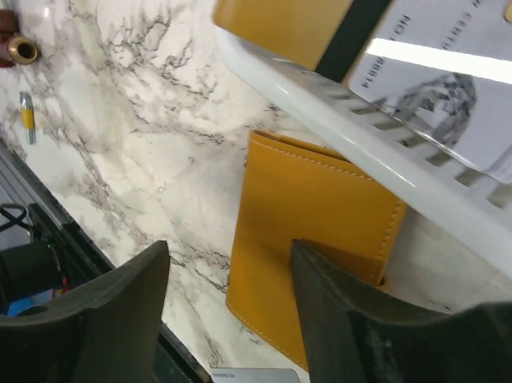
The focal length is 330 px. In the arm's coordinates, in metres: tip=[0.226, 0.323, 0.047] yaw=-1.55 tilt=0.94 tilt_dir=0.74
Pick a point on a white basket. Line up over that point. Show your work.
White basket: at (462, 200)
Going straight down, the gripper lands at: (257, 238)
Gap right in the picture ≈ 0.087 m
Gap up in the picture ≈ 0.033 m
Picture right, in the arm's axes = (cos(yaw), sin(yaw)) = (cos(-1.55), sin(-1.55)) = (0.021, -1.000)
Picture up, in the arm's axes = (-sin(yaw), cos(yaw)) = (1.000, 0.021)
Move = gap right * picture right + gap up * picture up = 0.087 * (0.021, -1.000) + 0.033 * (1.000, 0.021) = (0.035, -0.086) m
Goal = tip + move = (0.226, 0.323) + (0.035, -0.086) = (0.261, 0.237) m
Length of the move = sqrt(0.035^2 + (-0.086)^2) = 0.093 m
Lined up before moving (within 0.02 m)? 0.093 >= 0.02, so no
